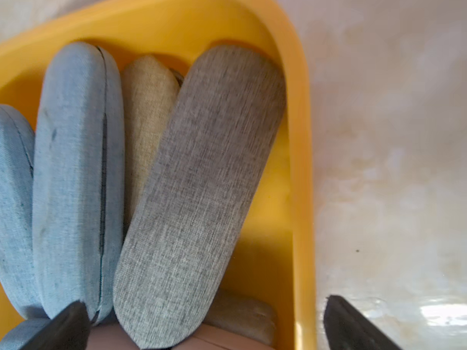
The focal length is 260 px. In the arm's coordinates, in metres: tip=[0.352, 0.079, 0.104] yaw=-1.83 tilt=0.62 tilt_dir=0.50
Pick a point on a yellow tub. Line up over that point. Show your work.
Yellow tub: pixel (171, 19)
Where the gripper would land: (268, 247)
Offset right in the image: about -0.039 m
Offset up in the image: about 0.124 m
Image right, in the arm's axes = (cos(yaw), sin(yaw)) = (cos(-1.83), sin(-1.83)) = (-0.256, -0.967)
Image up, in the arm's axes = (-sin(yaw), cos(yaw)) = (0.967, -0.256)
Move = offset right * image right + offset up * image up = -0.039 * (-0.256, -0.967) + 0.124 * (0.967, -0.256) = (0.130, 0.006) m
New position = tip + move = (0.352, 0.079) + (0.130, 0.006) = (0.482, 0.085) m
Distance to move = sqrt(0.130^2 + 0.006^2) = 0.130 m
Lined up before the move (within 0.02 m)? 0.130 >= 0.02, so no
